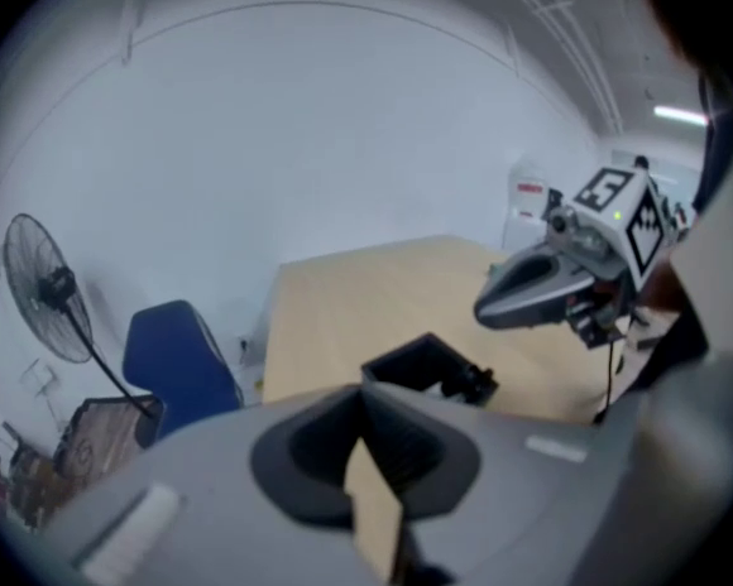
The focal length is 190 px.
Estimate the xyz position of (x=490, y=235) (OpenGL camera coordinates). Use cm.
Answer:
(85.0, 38.8, -114.7)

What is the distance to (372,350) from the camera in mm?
342

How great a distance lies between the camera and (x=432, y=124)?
2.584 ft

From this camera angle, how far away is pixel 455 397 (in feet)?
0.46

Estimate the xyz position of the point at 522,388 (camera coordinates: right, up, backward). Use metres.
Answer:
(0.242, -0.147, -0.232)

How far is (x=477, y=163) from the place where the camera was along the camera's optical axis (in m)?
0.92

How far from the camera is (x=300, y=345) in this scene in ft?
1.19

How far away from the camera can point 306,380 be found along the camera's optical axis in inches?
11.39

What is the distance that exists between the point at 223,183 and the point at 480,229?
4.690 ft

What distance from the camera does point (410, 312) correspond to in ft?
1.42

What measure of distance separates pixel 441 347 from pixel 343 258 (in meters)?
0.68

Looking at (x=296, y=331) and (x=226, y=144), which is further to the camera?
(x=226, y=144)

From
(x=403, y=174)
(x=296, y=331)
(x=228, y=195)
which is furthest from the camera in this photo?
(x=403, y=174)

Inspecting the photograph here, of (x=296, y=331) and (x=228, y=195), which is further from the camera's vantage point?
(x=228, y=195)

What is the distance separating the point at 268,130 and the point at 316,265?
621mm

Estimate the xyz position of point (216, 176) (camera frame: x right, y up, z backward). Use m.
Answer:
(-0.619, 0.489, -0.586)

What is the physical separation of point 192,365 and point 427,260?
883 millimetres

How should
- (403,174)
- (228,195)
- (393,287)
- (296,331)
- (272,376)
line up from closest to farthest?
(272,376)
(296,331)
(393,287)
(228,195)
(403,174)

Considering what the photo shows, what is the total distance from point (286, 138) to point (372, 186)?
17.36 inches

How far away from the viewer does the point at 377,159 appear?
792mm

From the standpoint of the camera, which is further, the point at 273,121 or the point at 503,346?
the point at 273,121

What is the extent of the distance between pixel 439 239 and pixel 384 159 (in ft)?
1.59

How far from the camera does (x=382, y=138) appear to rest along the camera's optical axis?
2.476 feet
